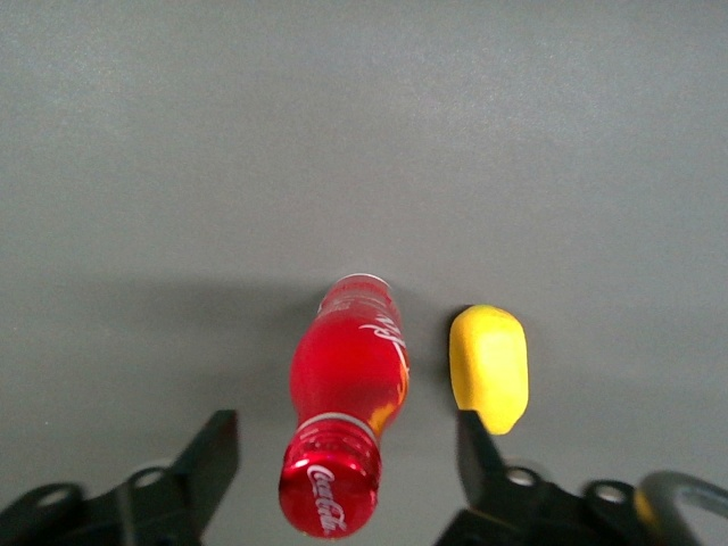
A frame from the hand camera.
Distance from camera to the coke bottle located at [340, 386]: does it exceed 7.7 centimeters? (Y/N) Answer: Y
Point [478, 395] — depth, in centimeters? Answer: 25.9 centimeters
Estimate the distance between the camera and point [117, 365]. Report lengths in centimeters. Answer: 30.4 centimeters
I'm trying to figure out if point [8, 184] or point [666, 522] is closer to the camera. Which? Answer: point [666, 522]
Quick one: depth of point [207, 308], in centimeters? Answer: 29.6 centimeters
How far does point [463, 196] sit from the coke bottle located at [340, 386], in centimeters? Answer: 17.5 centimeters
depth from camera for point [463, 196]
Report lengths in centimeters. Answer: 28.1 centimeters
the depth at point [700, 411], in centimeters? Answer: 30.5 centimeters
